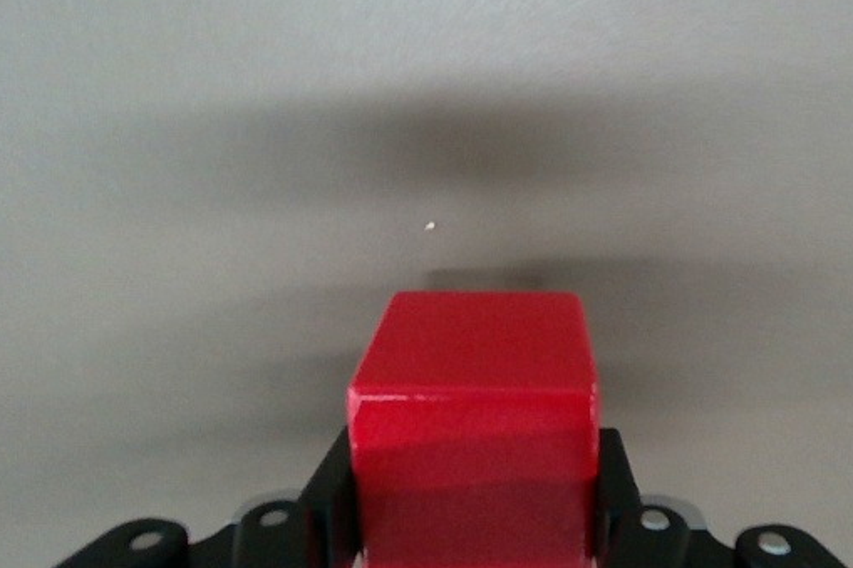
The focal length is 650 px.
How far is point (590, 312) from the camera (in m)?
0.20
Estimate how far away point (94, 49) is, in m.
0.17
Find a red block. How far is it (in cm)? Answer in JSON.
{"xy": [473, 392], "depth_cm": 12.6}
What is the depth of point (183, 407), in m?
0.20
